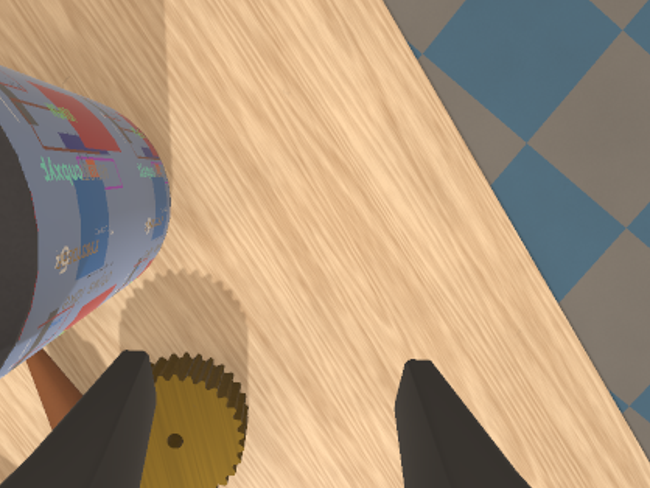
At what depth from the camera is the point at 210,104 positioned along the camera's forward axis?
180 mm

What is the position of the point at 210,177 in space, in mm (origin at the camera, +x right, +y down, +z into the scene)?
(-43, -24, 183)

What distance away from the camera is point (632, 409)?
0.212 m

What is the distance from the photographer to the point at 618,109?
7.65 inches

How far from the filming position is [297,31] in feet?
0.587

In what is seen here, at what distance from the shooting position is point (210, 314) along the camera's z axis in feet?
0.625

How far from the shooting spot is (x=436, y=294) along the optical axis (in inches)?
7.76

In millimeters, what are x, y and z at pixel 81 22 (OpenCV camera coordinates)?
(-86, -78, 172)

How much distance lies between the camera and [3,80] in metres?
0.091

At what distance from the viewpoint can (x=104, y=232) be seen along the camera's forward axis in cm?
11.2
